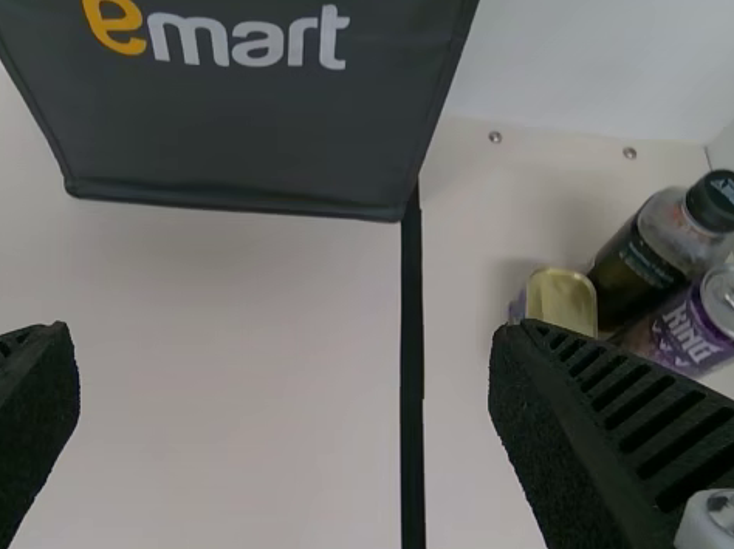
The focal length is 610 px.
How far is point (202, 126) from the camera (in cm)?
42.4
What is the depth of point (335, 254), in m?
0.524
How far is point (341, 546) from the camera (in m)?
0.423
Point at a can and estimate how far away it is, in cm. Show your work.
Pixel: (731, 314)
Opposite edges: (681, 293), (730, 361)
Size in the image = √((730 − 681)² + (361 − 293)²) = 84 px
Actual size ≈ 5.0 cm
Depth = focal length × actual size ÷ size in the image = 610 × 5.0 ÷ 84 = 36.3 cm
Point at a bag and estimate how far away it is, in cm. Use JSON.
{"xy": [267, 76], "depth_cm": 37.4}
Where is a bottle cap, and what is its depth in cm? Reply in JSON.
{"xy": [723, 200], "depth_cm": 38.2}
